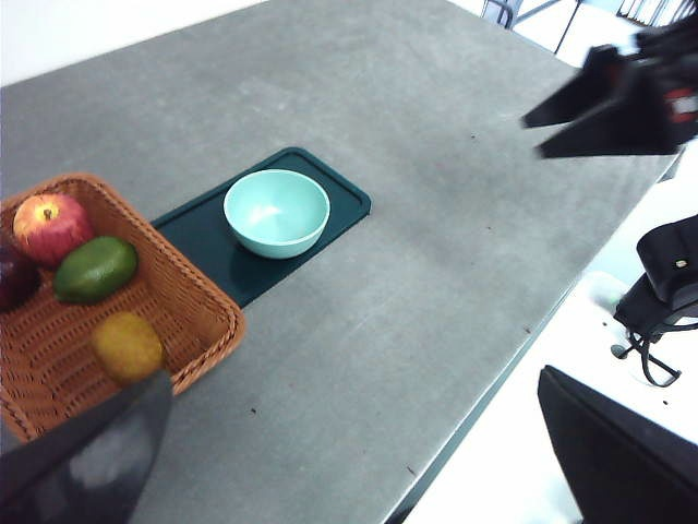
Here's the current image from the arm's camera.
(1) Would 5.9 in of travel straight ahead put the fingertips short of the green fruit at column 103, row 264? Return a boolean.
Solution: true
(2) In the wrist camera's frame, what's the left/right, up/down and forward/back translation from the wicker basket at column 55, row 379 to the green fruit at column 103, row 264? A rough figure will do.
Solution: 1 in right, 4 in up and 1 in forward
